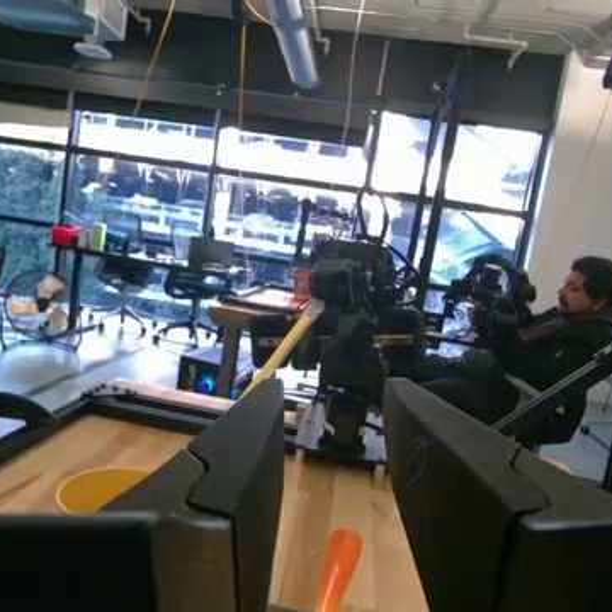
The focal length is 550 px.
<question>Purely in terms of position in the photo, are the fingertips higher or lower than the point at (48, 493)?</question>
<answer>Higher.</answer>
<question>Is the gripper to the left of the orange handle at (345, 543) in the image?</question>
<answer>Yes.</answer>
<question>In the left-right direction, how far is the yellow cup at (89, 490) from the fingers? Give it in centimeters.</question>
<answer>15.0 left</answer>
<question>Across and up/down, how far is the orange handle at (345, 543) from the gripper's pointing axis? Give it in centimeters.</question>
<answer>2.5 right / 19.1 down</answer>
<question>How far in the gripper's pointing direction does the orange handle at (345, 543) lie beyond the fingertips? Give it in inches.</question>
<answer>6.7</answer>
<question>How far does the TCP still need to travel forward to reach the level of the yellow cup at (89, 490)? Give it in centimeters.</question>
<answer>22.3</answer>
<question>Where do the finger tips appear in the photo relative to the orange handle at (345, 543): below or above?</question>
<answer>Above.</answer>
